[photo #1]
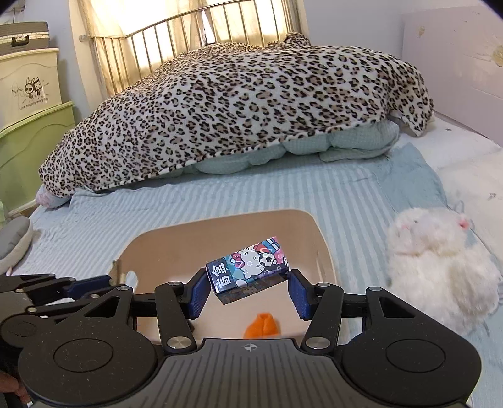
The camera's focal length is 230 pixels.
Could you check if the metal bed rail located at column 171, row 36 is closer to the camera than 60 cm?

No.

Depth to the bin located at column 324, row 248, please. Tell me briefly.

Roughly 27.0 cm.

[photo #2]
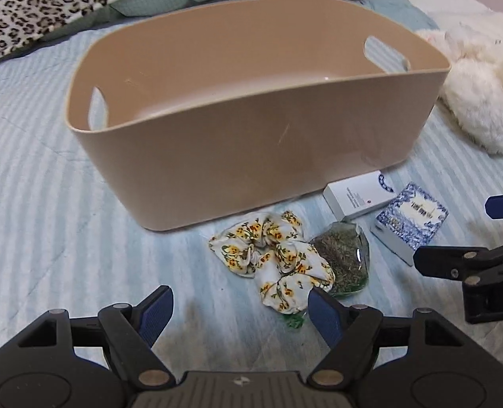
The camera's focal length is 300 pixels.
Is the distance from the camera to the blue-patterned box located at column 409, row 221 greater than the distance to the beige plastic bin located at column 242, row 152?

Yes.

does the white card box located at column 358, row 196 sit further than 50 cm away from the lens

No.

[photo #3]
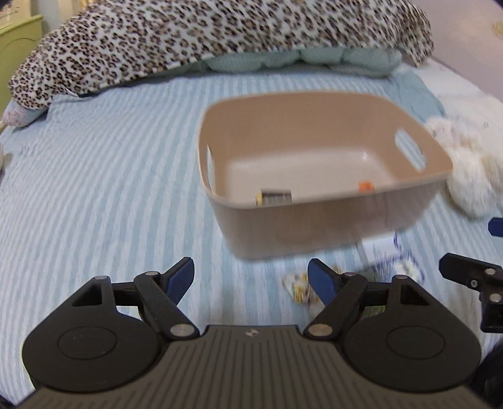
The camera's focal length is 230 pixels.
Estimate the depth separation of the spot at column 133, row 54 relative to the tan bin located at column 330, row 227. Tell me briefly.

29.3 cm, approximately.

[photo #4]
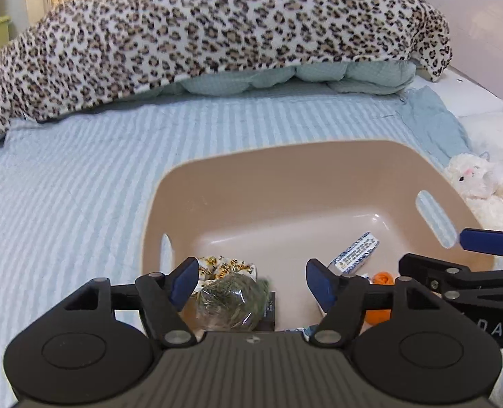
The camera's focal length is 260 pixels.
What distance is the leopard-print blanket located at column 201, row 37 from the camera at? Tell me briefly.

Approximately 46.1 cm.

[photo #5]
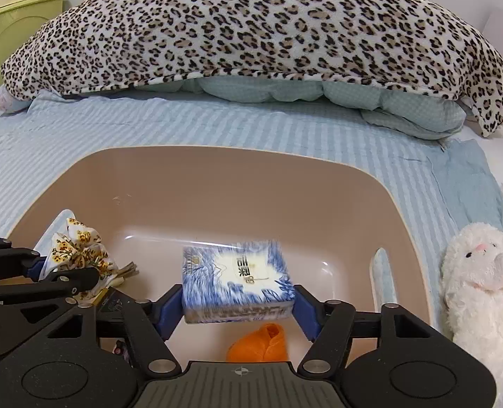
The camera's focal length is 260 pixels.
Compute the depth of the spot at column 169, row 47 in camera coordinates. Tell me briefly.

50.3 cm.

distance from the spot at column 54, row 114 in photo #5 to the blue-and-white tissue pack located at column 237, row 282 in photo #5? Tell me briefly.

approx 75.4 cm

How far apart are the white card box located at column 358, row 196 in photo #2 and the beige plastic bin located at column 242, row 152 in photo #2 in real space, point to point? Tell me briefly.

Estimated: 11.0 cm.

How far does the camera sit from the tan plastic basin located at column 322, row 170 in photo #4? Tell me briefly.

28.5 cm from the camera.

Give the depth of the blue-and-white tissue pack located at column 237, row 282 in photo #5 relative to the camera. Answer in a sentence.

The camera is 12.6 cm from the blue-and-white tissue pack located at column 237, row 282 in photo #5.

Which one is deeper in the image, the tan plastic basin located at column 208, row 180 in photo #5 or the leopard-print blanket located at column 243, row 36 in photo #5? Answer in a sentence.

The leopard-print blanket is more distant.

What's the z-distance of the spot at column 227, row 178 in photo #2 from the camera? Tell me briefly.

About 19.3 cm.

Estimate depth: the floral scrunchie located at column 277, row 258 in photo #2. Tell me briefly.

Depth: 18.9 cm.

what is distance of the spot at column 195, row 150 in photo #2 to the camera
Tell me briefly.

16.2 cm, roughly.

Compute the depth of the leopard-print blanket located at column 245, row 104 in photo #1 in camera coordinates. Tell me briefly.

58.6 cm from the camera.

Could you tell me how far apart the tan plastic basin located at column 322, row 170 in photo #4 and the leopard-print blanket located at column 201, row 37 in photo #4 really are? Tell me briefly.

approx 41.4 cm

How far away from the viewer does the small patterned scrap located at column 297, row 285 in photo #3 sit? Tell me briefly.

Estimated at 22.8 cm.

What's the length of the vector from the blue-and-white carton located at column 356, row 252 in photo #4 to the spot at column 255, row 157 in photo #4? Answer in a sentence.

It's about 14.4 cm.

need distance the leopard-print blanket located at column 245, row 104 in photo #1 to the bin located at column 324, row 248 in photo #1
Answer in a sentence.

My estimate is 48.3 cm.

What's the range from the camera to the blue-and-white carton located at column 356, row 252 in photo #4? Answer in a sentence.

I'd say 24.6 cm.

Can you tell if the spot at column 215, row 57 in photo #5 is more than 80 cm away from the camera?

No.

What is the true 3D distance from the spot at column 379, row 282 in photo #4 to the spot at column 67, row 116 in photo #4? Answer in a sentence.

They're about 76.9 cm apart.

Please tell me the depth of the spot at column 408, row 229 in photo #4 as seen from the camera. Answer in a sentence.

The camera is 28.5 cm from the spot at column 408, row 229 in photo #4.

